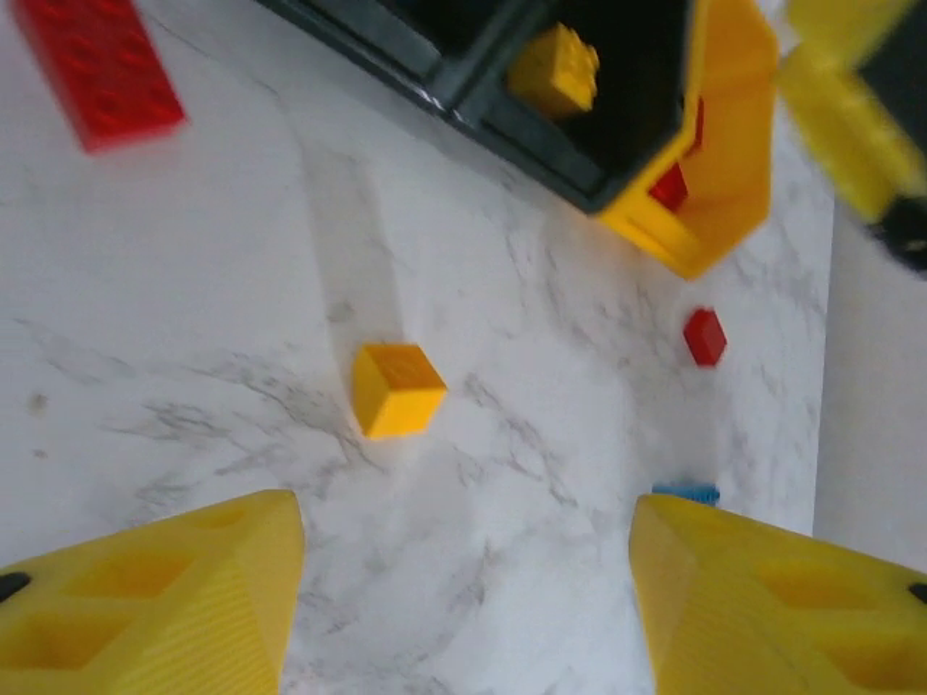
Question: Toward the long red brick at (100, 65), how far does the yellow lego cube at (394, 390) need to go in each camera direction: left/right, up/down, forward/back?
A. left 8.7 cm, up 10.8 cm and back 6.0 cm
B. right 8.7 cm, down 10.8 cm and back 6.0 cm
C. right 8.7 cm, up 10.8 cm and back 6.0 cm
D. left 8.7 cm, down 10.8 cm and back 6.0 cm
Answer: A. left 8.7 cm, up 10.8 cm and back 6.0 cm

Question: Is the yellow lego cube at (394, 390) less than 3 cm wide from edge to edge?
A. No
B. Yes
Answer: A. No

